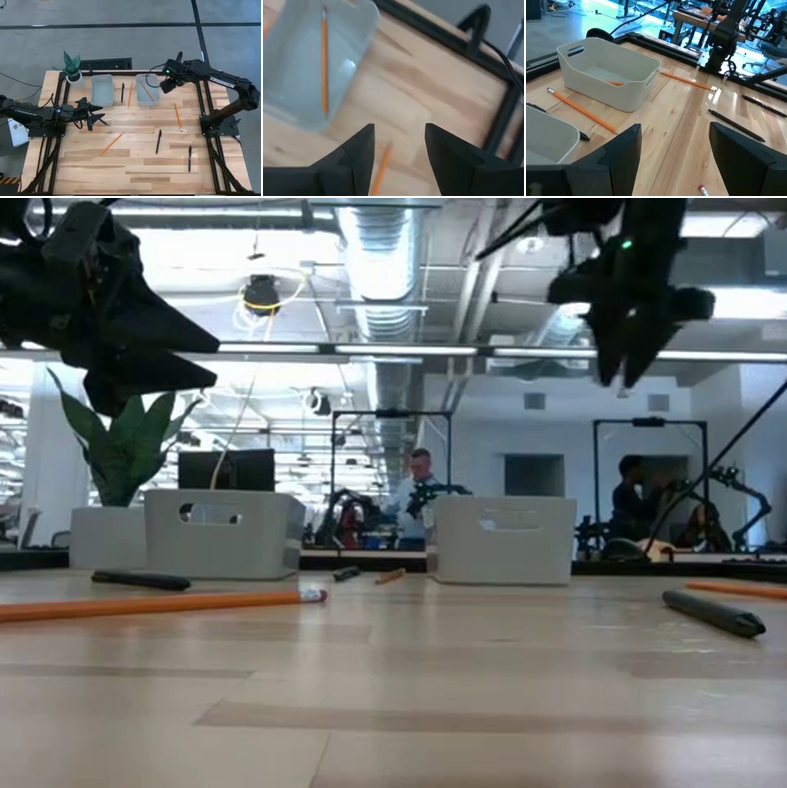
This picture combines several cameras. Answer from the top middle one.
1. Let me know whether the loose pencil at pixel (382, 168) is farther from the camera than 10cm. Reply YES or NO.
YES
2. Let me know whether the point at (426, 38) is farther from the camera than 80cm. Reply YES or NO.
NO
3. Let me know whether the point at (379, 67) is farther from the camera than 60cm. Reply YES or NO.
NO
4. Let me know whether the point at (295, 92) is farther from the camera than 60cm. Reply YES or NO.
NO
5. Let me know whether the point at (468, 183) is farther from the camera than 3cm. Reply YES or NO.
YES
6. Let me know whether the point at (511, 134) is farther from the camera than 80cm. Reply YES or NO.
NO
